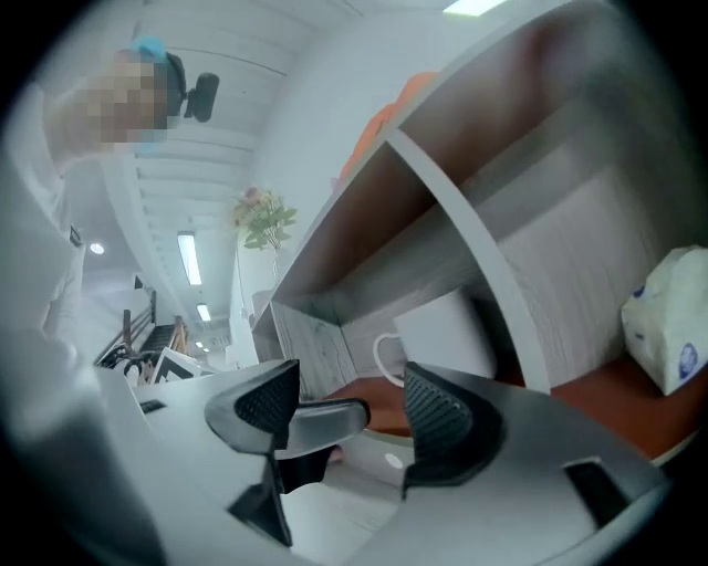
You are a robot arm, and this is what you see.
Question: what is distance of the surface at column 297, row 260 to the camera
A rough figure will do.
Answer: 8 in

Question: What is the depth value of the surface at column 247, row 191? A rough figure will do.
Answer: 13 in

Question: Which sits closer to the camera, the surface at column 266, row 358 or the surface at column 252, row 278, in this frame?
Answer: The surface at column 266, row 358

